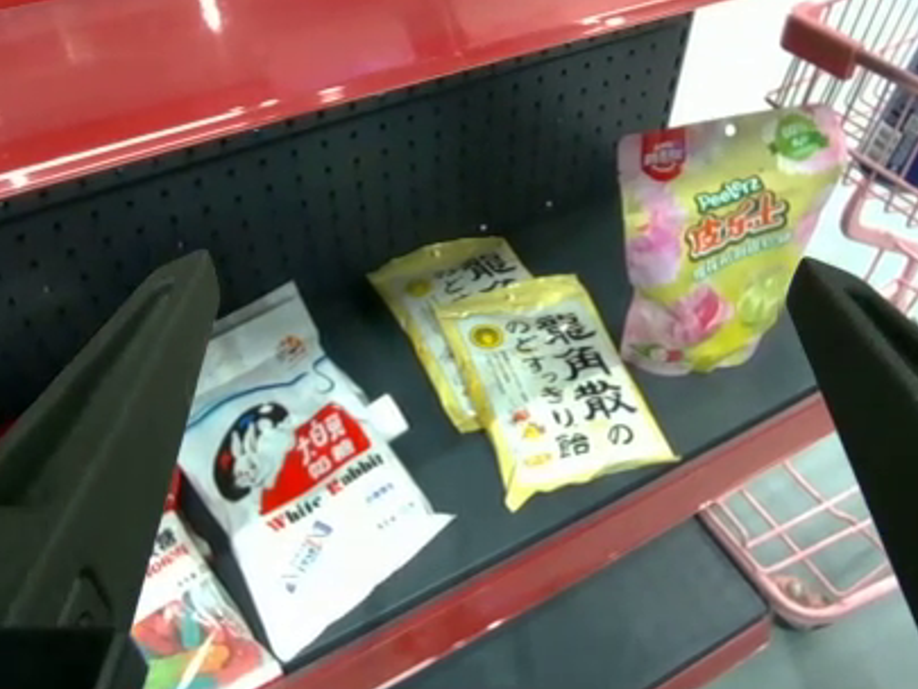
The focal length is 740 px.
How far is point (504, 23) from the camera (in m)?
0.20
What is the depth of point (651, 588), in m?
0.90
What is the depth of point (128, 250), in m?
0.55
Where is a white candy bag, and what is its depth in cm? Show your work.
Pixel: (304, 486)
Endpoints: (215, 516), (368, 414)
Span in the image = √((368 - 215)² + (516 - 414)²) = 184 px
True span ≈ 12.1 cm
Distance from the camera = focal length · true span / span in the image = 740 · 12.1 / 184 = 48.7 cm
